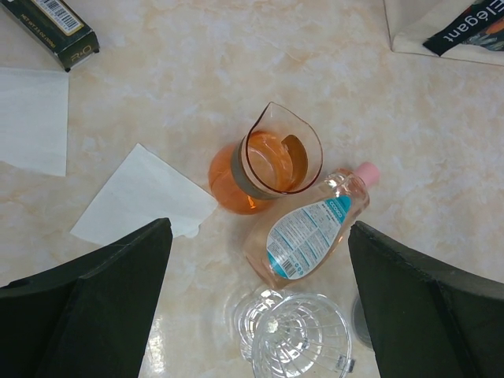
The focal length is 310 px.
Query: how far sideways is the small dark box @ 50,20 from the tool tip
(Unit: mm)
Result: left by 206 mm
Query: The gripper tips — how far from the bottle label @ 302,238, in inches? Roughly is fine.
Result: about 8 in
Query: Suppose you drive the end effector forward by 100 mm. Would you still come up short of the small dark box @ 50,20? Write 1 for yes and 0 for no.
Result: 1
